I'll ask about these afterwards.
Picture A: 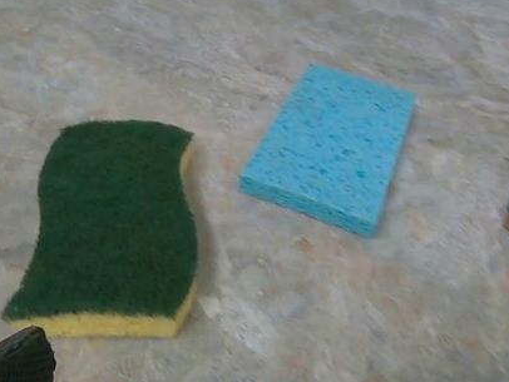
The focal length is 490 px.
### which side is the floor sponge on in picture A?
left

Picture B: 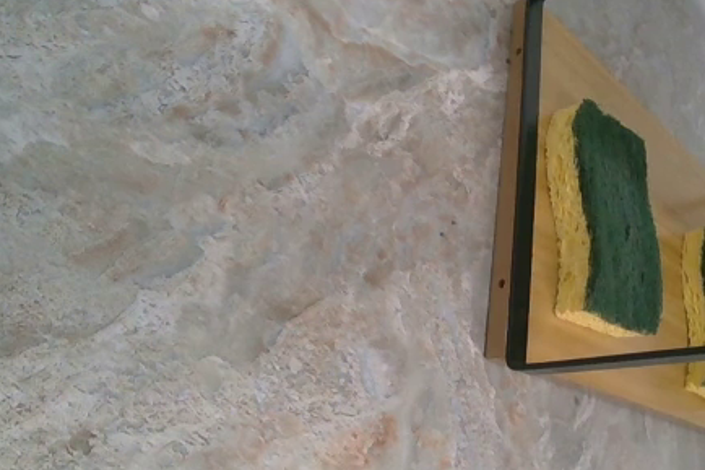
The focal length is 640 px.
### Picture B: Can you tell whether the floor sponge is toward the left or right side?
right

